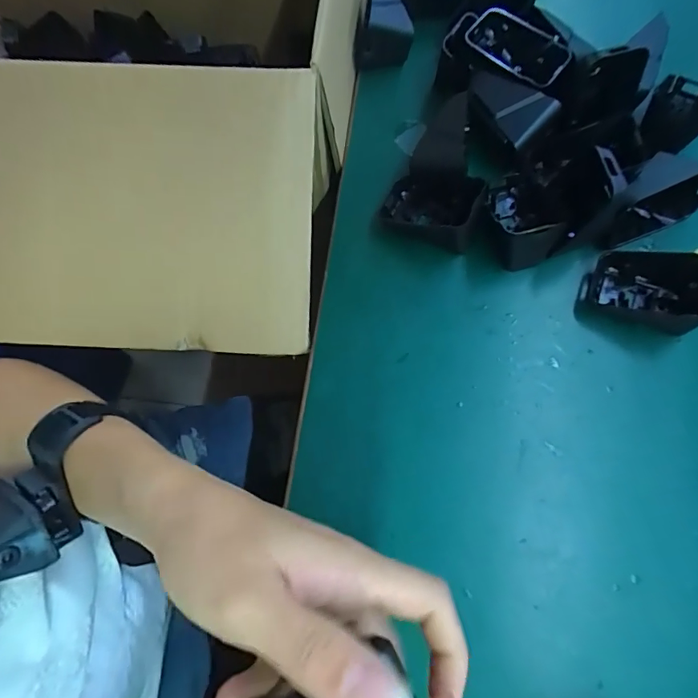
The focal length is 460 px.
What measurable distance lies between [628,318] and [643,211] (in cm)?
9.3

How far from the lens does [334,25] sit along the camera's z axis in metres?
0.307

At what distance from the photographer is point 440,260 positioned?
0.322m

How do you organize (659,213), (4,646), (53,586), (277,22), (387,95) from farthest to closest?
1. (277,22)
2. (387,95)
3. (659,213)
4. (53,586)
5. (4,646)

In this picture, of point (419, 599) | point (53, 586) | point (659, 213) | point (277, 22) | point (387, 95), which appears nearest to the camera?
point (419, 599)

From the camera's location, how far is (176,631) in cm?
34.3

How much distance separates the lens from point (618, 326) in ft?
0.975

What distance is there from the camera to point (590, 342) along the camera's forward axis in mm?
300

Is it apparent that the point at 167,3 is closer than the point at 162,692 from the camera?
No

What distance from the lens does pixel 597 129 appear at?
0.318 metres

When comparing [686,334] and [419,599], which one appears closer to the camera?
[419,599]

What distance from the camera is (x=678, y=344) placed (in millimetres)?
299

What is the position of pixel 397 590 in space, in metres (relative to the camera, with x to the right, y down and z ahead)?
(0.019, 0.096, 0.181)

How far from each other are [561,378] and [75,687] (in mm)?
354

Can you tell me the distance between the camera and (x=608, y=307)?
0.975 feet

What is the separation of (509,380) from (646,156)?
0.178 m

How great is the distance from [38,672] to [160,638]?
81 mm

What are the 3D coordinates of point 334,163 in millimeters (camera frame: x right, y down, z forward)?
(-12, -145, 356)

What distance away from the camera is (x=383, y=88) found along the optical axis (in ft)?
1.233

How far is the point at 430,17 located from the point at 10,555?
473 millimetres

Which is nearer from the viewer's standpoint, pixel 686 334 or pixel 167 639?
pixel 686 334

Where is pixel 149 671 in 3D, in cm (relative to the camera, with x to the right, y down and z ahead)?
(-14.3, 23.0, 32.7)

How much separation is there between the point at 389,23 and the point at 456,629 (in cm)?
40.4
